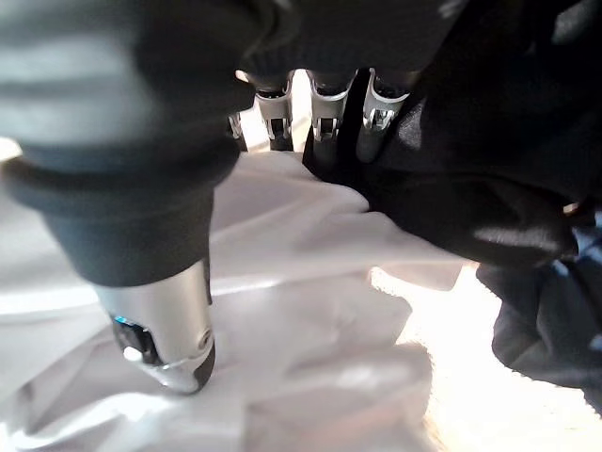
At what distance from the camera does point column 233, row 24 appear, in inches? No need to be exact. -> 2 in.
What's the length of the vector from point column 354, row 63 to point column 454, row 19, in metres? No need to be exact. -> 0.02 m.
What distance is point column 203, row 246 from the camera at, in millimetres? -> 75 mm.
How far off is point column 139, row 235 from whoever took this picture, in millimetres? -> 63 mm.
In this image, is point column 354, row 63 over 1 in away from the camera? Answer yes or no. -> Yes.
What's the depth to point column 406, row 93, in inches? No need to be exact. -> 4 in.
